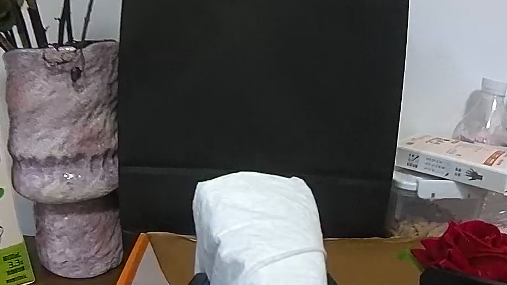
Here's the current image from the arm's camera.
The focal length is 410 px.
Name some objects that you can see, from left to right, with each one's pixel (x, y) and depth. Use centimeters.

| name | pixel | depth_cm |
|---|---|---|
| stone flower vase | [61, 101] | 33.1 |
| clear plastic container | [420, 206] | 39.4 |

